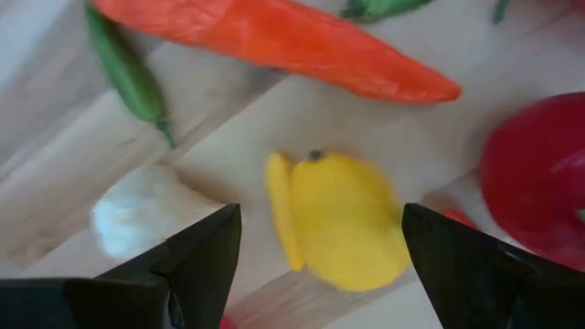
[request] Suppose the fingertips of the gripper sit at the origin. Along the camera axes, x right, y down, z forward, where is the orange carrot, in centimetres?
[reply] (-1.8, -6.7, -0.3)
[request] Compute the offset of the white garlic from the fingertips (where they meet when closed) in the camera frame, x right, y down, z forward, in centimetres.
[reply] (-7.7, 0.2, 1.4)
